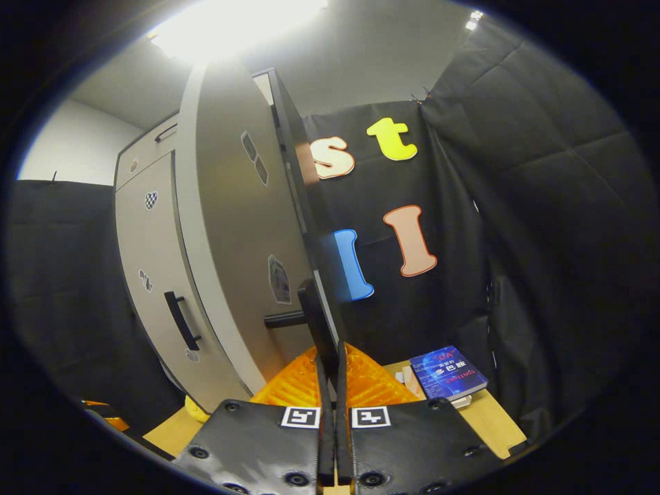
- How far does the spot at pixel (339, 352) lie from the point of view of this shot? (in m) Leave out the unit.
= 0.119
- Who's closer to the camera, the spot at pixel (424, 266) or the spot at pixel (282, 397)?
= spot at pixel (282, 397)
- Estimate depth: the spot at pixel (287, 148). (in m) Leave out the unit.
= 0.312
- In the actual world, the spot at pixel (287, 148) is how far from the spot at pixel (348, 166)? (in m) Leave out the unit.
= 0.607
